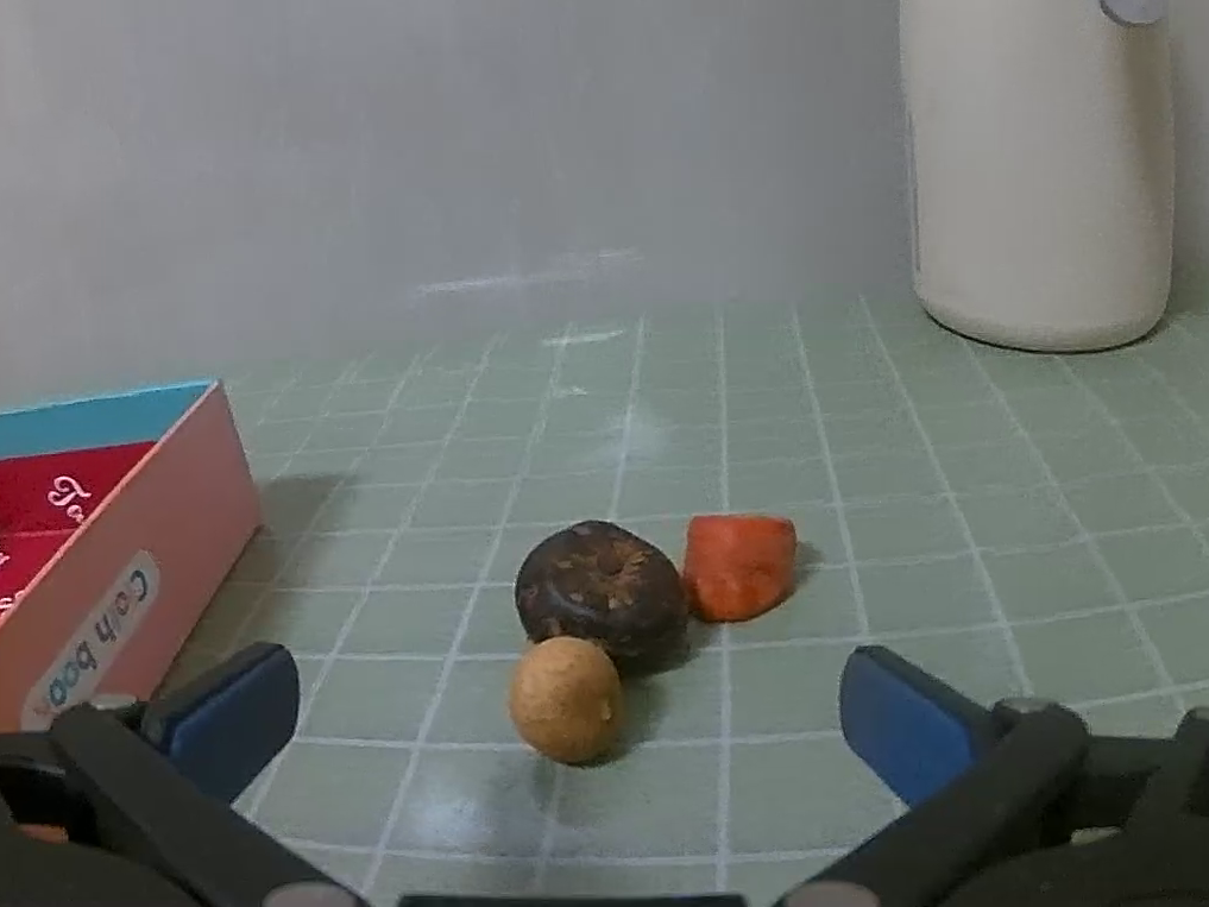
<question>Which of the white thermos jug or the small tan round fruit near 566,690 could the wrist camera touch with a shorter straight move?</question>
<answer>the small tan round fruit</answer>
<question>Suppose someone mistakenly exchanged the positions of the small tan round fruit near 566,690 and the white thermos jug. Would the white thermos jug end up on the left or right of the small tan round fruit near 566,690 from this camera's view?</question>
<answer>left</answer>
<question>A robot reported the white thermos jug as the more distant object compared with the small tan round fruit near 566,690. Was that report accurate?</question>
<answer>yes</answer>
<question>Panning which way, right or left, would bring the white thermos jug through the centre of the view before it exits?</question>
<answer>right</answer>
